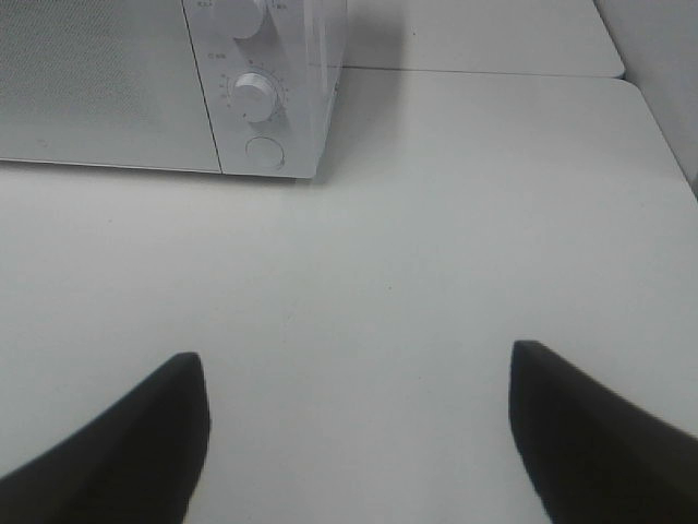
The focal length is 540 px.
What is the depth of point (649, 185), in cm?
54.4
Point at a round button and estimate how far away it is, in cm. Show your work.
Location: (265, 153)
Endpoints: (247, 152), (284, 152)
Size in the image = 284 − 247 = 37 px
Real size ≈ 3.5 cm
Distance = focal length × real size ÷ size in the image = 540 × 3.5 ÷ 37 = 51.1 cm
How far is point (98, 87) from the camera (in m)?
0.47
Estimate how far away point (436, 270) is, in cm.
46.3
